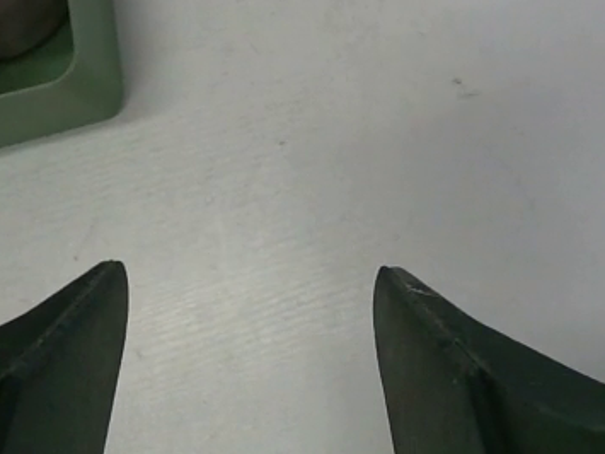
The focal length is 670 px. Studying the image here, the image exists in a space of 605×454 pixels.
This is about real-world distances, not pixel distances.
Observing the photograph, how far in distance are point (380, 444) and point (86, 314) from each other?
21.3 cm

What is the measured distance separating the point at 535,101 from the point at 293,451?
0.628ft

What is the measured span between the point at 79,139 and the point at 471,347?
288 mm

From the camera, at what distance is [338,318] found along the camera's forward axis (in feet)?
1.009

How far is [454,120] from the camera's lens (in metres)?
0.314

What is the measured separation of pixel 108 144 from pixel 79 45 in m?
0.064

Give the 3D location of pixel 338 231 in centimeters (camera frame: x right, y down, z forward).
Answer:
(1.6, 0.2, 31.4)

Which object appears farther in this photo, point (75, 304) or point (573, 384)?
point (75, 304)

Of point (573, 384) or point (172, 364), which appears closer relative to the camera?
point (573, 384)

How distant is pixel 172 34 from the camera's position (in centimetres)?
34.3

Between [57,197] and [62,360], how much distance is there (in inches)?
10.19

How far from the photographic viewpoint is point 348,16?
13.00 inches

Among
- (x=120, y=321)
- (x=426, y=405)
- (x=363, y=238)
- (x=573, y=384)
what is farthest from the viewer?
(x=363, y=238)

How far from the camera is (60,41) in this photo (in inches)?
13.82

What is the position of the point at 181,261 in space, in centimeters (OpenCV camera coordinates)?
(-5.9, 1.7, 32.3)

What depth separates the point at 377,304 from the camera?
0.148m

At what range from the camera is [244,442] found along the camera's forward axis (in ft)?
1.001

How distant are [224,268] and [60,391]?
221 millimetres

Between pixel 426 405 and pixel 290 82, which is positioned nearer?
pixel 426 405

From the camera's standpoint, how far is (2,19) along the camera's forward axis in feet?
1.034

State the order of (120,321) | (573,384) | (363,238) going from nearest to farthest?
(573,384), (120,321), (363,238)

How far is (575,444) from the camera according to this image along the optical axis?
2.30 inches

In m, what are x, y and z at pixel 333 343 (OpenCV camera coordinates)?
(0.013, 0.052, 0.306)
